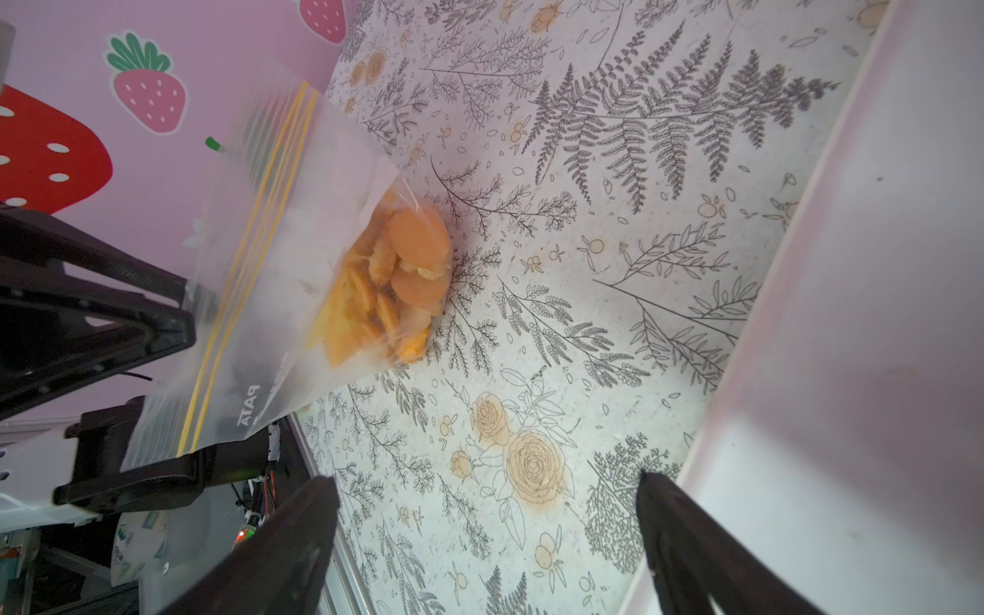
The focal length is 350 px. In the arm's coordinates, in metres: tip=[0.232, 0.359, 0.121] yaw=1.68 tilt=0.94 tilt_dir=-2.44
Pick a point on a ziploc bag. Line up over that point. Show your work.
Ziploc bag: pixel (360, 265)
Where the gripper would land: (615, 454)
Error right in the image ≈ -0.125 m
Error up in the image ≈ 0.100 m
Image right, in the arm's axes = (cos(yaw), sin(yaw)) = (cos(1.68), sin(1.68)) = (-0.109, 0.994)
Image up, in the arm's axes = (-sin(yaw), cos(yaw)) = (-0.994, -0.109)
Move = error right * image right + error up * image up = -0.125 * (-0.109, 0.994) + 0.100 * (-0.994, -0.109) = (-0.086, -0.135) m
Goal = tip + move = (0.232, 0.359) + (-0.086, -0.135) = (0.146, 0.224) m
Distance to move = sqrt((-0.086)^2 + (-0.135)^2) = 0.160 m
Lined up before the move (within 0.02 m)? 0.160 >= 0.02, so no
